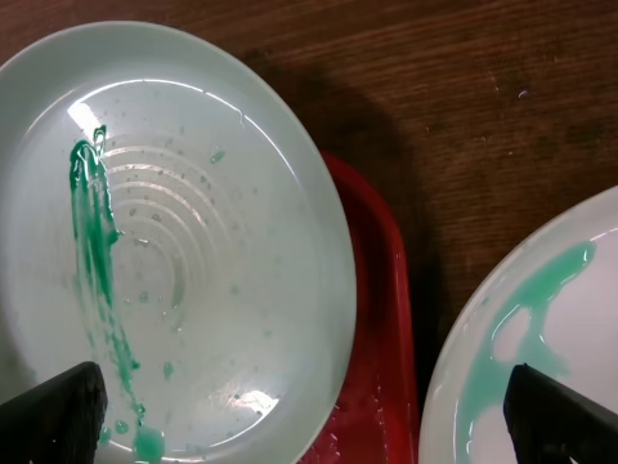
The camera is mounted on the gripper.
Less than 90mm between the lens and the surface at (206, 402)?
no
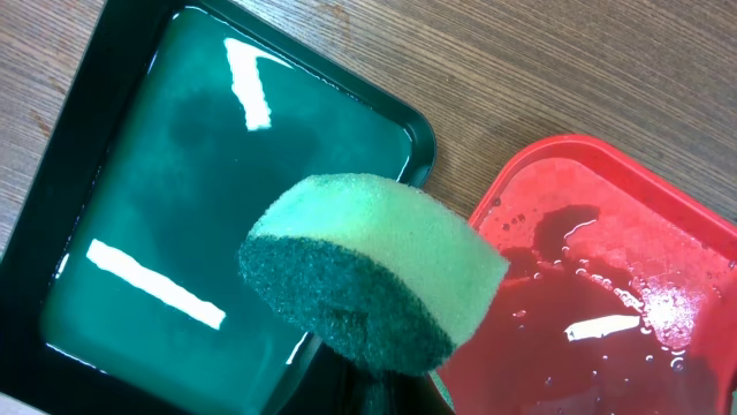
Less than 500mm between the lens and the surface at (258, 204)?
yes
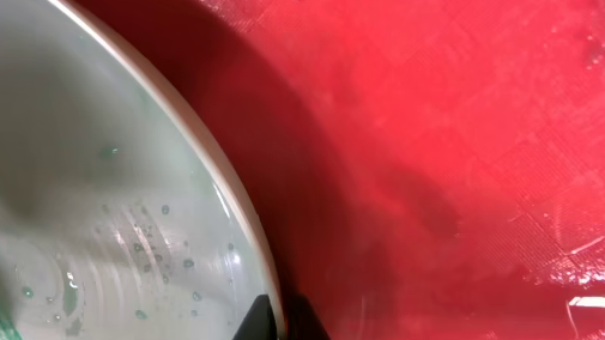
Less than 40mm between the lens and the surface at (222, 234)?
no
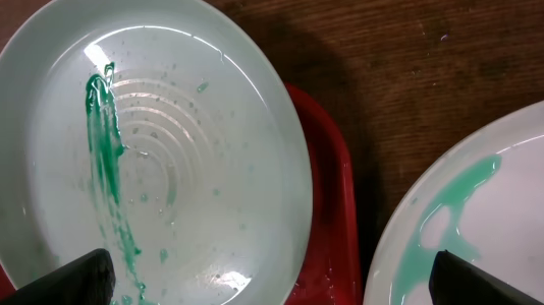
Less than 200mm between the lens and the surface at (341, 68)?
yes
